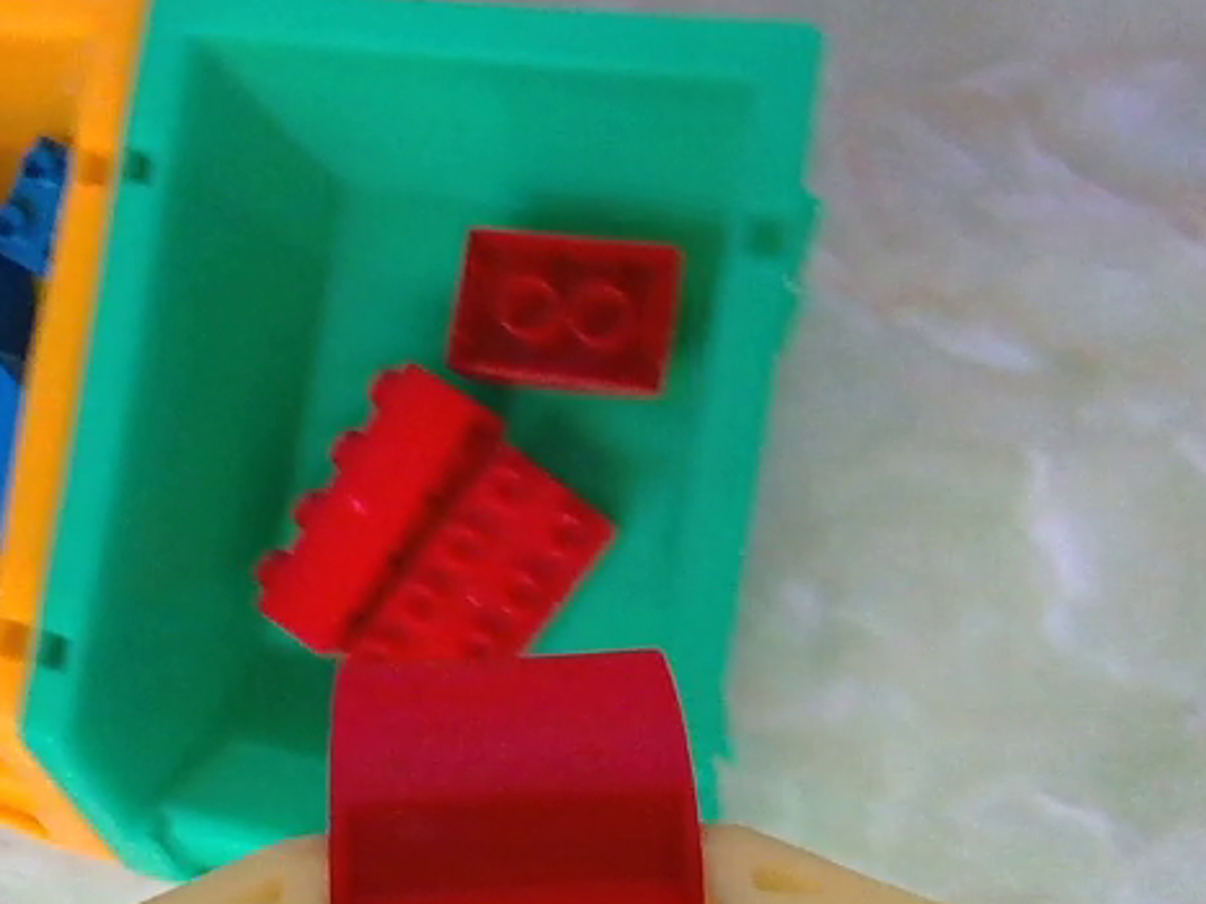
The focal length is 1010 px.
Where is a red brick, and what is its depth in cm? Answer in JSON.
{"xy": [517, 773], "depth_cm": 8.4}
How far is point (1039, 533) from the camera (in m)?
0.218
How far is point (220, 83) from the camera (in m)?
0.191
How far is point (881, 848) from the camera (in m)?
0.222
